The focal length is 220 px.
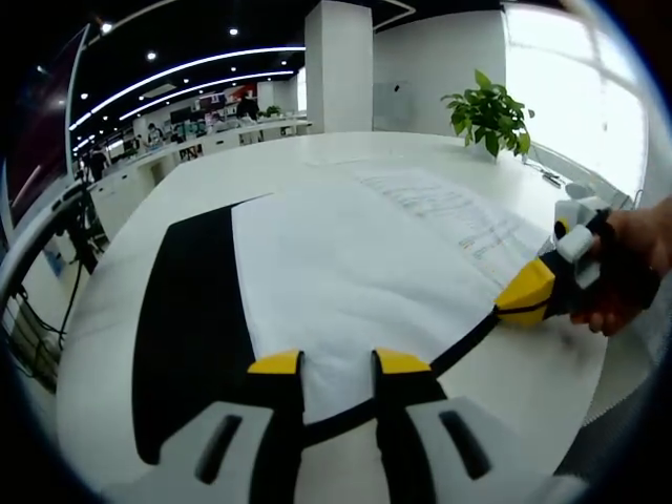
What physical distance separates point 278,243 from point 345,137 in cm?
79.6

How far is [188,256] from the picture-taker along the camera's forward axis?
20.6 centimetres

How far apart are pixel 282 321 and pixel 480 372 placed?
13.7 cm

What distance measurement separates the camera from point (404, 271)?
6.84 inches

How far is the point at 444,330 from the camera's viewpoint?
12.8 cm

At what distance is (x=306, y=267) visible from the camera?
186 millimetres

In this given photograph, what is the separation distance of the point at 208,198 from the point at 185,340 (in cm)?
29.5

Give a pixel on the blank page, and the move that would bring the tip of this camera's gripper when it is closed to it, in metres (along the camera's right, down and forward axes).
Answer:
[347, 264], offset (0.004, -0.048, 0.070)

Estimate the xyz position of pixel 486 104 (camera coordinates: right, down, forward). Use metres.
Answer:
(0.567, -0.563, 0.557)

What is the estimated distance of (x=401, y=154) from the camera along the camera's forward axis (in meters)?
0.559

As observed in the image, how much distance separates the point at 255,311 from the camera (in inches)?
5.87

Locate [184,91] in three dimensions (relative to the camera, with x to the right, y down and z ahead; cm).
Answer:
(-445.8, -462.4, 389.5)

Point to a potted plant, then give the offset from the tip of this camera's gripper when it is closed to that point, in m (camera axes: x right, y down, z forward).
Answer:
(489, 110), offset (0.566, -0.589, 0.439)

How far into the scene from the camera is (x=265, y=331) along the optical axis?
0.444 ft

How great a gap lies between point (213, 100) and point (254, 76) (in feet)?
7.663

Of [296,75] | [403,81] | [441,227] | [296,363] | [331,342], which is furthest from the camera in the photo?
[296,75]

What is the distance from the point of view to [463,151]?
0.744 meters

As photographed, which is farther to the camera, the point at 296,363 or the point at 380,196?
the point at 380,196

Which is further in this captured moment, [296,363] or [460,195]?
[460,195]
